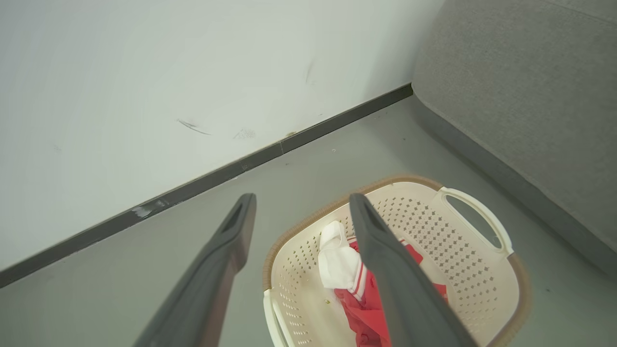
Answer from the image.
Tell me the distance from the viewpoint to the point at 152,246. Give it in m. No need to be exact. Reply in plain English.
It's roughly 0.50 metres from the lens.
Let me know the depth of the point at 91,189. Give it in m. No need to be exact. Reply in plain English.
That's 0.43 metres.
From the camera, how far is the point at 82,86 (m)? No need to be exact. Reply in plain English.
I'd say 0.32 metres.
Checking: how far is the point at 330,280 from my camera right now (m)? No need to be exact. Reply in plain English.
0.34 metres.
